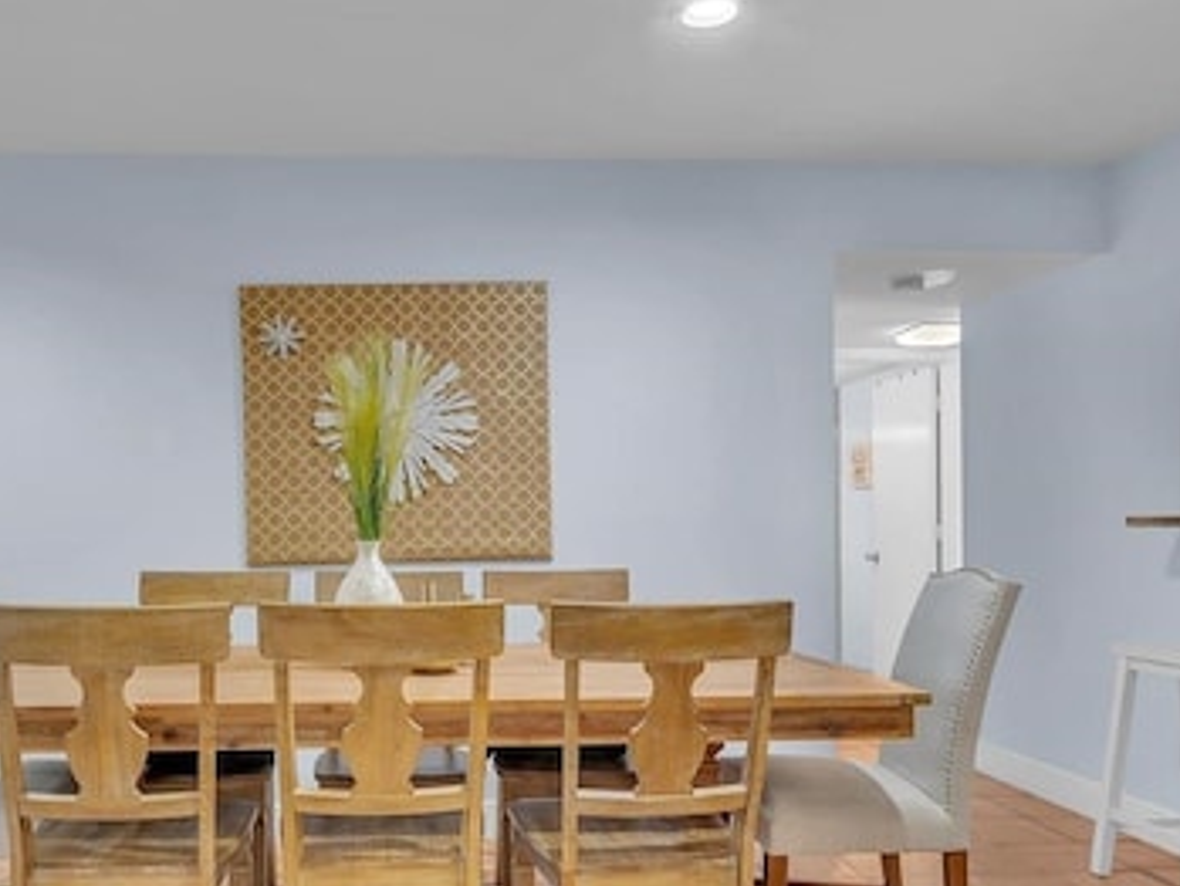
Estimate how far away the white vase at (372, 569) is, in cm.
244.3
